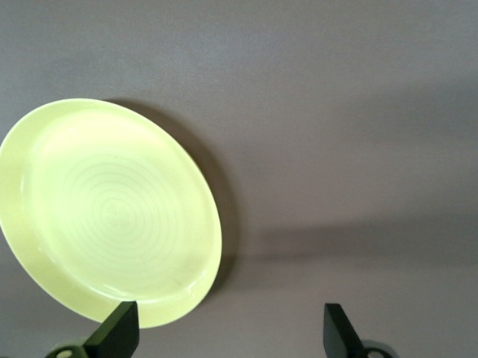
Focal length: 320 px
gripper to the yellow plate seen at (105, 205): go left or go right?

Left for the yellow plate seen at (105, 205).

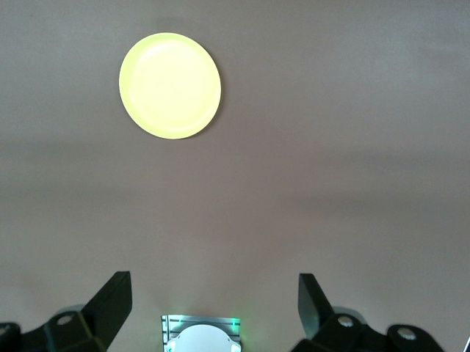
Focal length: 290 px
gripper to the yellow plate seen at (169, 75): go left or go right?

Left for the yellow plate seen at (169, 75).

